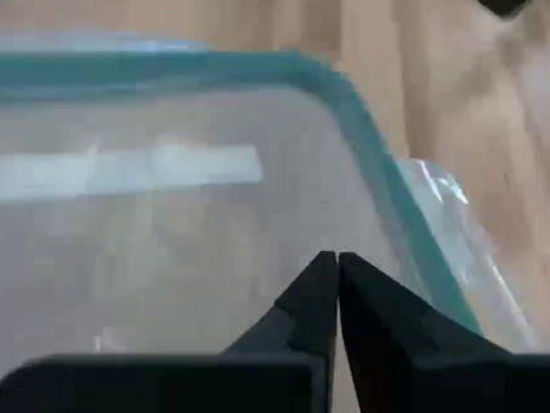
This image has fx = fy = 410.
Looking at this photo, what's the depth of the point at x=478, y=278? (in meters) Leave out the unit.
0.222
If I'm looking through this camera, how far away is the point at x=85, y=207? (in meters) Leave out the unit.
0.172
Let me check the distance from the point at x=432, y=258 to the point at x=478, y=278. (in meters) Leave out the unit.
0.031
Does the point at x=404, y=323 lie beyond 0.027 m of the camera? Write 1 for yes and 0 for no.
1
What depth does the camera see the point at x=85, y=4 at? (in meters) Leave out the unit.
0.215
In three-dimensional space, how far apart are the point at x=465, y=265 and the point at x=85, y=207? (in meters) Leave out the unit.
0.192
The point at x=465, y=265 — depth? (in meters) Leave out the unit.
0.223
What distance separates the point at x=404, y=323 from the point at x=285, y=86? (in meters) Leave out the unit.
0.191
